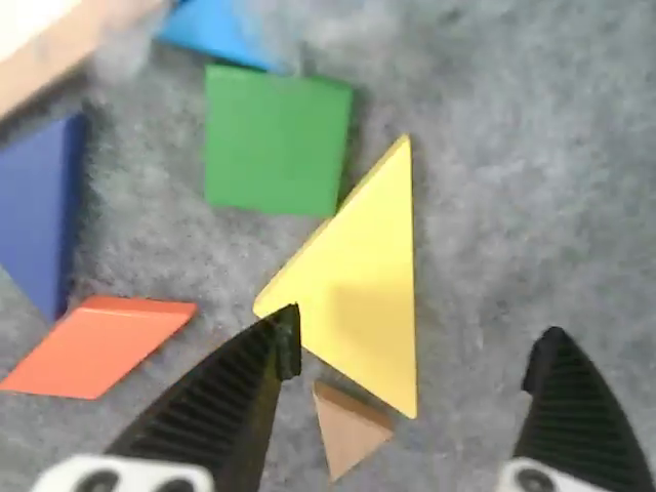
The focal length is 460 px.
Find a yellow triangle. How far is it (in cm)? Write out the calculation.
Location: (364, 282)
Endpoints: (271, 280), (413, 276)
Span in the image = √((413 − 271)² + (280 − 276)²) = 142 px
Physical span ≈ 4.3 cm
Distance from the camera = focal length × physical span ÷ span in the image = 460 × 4.3 ÷ 142 = 13.9 cm
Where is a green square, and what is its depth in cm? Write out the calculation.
Location: (274, 138)
Endpoints: (205, 134), (346, 151)
Span in the image = √((346 − 205)² + (151 − 134)²) = 142 px
Physical span ≈ 3.7 cm
Distance from the camera = focal length × physical span ÷ span in the image = 460 × 3.7 ÷ 142 = 12.0 cm
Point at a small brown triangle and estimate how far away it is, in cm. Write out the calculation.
Location: (349, 429)
Endpoints: (321, 432), (390, 418)
Span in the image = √((390 − 321)² + (432 − 418)²) = 70 px
Physical span ≈ 2.6 cm
Distance from the camera = focal length × physical span ÷ span in the image = 460 × 2.6 ÷ 70 = 17.1 cm
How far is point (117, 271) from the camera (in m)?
0.145
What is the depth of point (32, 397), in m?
0.168
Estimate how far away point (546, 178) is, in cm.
13.4
